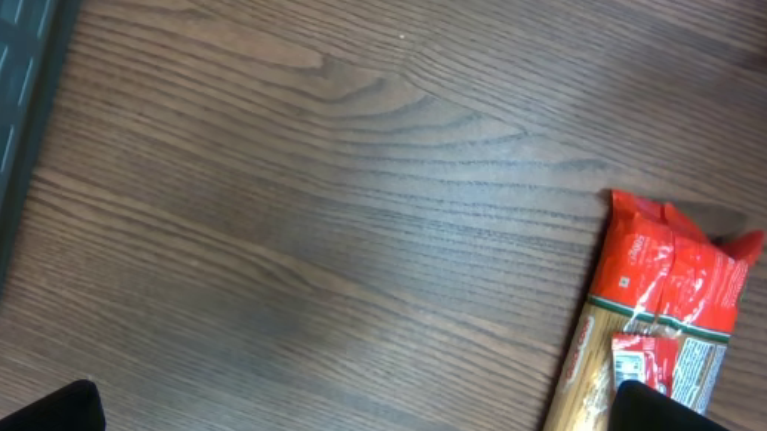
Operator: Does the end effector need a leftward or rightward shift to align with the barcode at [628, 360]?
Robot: Right
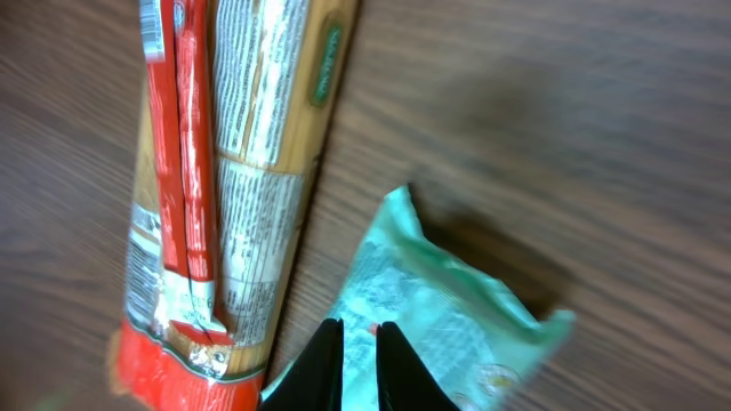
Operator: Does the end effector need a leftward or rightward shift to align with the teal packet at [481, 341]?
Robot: Right
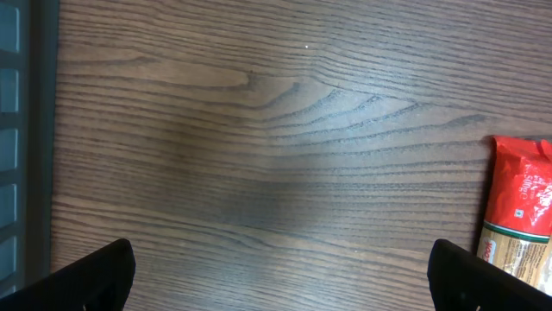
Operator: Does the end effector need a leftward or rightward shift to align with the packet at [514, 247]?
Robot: Right
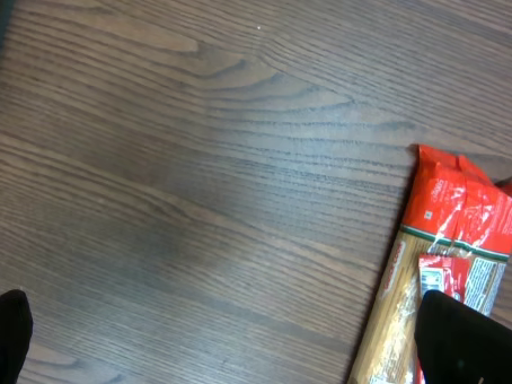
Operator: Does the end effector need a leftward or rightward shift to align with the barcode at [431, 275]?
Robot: Right
